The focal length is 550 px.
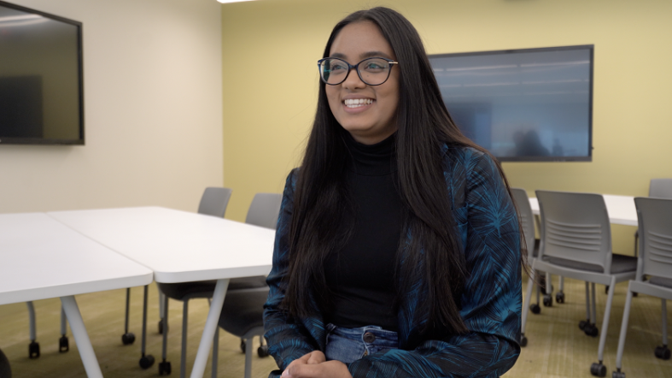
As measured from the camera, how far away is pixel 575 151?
4.87 meters

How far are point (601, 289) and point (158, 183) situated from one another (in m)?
4.07

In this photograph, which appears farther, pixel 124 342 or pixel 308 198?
pixel 124 342

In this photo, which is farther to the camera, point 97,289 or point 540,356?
point 540,356

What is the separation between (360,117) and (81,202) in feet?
12.8

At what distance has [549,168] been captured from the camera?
5.14m

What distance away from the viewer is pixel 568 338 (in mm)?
3209

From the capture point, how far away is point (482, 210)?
1057 mm

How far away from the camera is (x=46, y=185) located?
4133 millimetres

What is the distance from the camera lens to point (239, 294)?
2.17 m

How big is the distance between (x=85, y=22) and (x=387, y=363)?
4369 millimetres

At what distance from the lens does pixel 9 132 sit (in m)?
3.80

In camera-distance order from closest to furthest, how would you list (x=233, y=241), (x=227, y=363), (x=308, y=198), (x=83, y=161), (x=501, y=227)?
(x=501, y=227) < (x=308, y=198) < (x=233, y=241) < (x=227, y=363) < (x=83, y=161)

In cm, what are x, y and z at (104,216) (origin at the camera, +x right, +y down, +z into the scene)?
(-120, 14, 285)

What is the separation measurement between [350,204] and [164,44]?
470 cm

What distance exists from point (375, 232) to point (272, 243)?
96 cm

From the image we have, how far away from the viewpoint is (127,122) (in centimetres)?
491

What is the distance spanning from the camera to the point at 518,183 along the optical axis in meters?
5.32

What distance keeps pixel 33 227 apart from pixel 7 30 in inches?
81.5

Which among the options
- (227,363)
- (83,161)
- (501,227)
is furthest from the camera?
(83,161)

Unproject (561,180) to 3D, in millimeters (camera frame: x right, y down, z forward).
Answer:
(2093, -83, 5117)

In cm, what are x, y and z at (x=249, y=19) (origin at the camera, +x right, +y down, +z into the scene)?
(-97, -190, 617)

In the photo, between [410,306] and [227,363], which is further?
[227,363]
